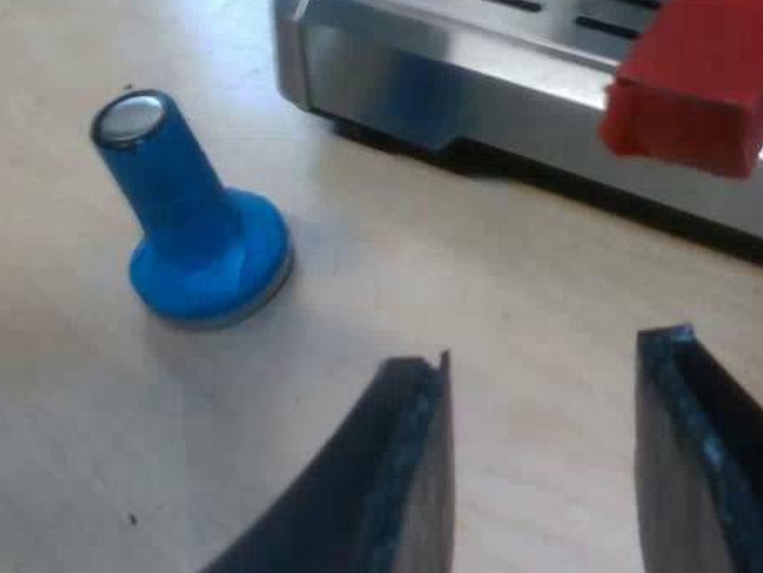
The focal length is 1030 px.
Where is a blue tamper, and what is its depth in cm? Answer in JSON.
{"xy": [211, 260], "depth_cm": 32.2}
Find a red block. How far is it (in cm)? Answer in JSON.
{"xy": [701, 88], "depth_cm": 14.0}
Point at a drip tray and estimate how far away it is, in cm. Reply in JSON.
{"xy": [480, 7], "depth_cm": 32.9}
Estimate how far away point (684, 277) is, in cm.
31.6
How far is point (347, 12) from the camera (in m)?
0.341
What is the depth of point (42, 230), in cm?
37.2
